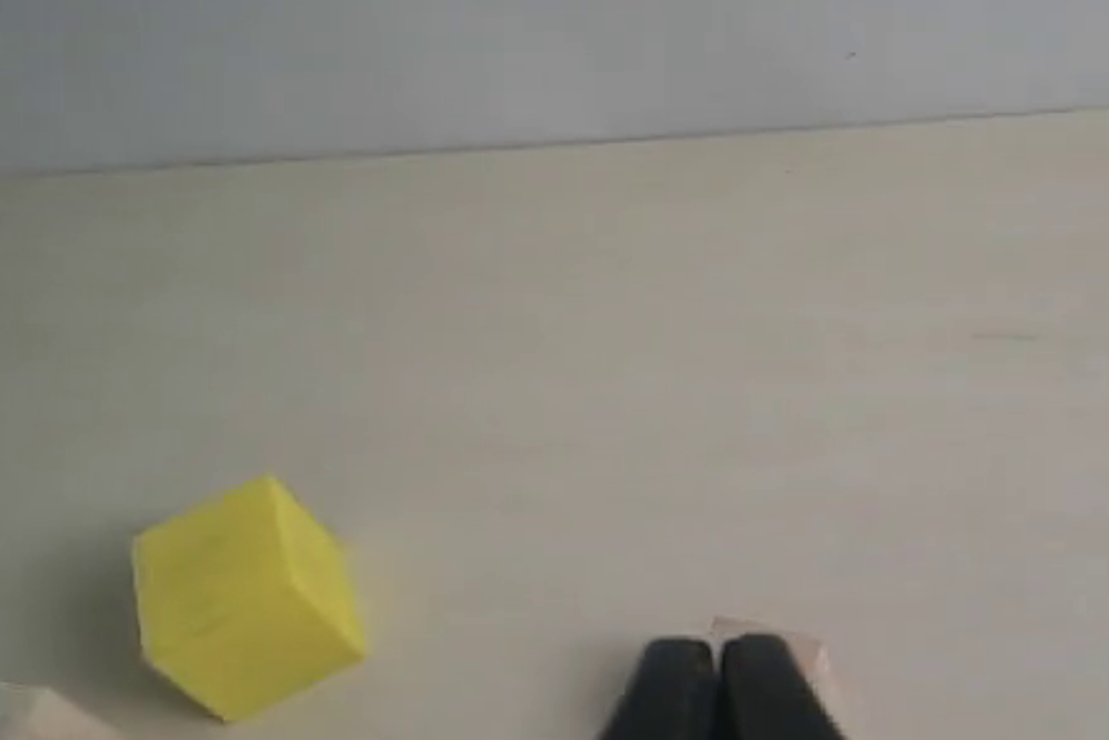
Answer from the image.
The yellow cube is at a depth of forty-five centimetres.
The breadth of the yellow cube is about eight centimetres.
